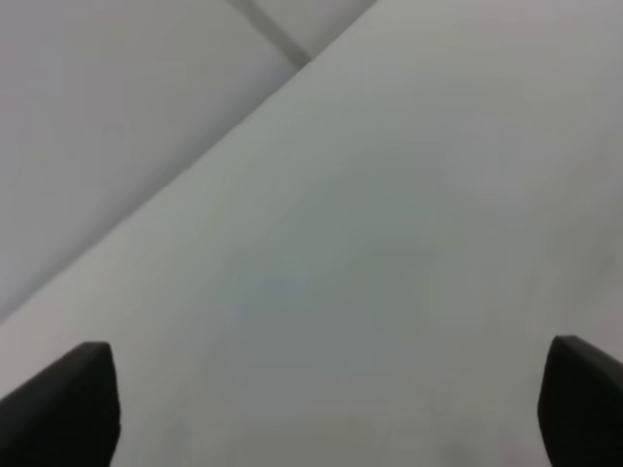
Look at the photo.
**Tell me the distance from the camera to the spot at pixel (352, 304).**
24.0 cm.

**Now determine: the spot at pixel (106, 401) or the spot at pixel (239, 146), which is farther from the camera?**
The spot at pixel (239, 146).

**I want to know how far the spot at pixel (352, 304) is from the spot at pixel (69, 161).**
30.5 cm.

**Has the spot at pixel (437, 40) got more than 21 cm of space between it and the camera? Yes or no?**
Yes.

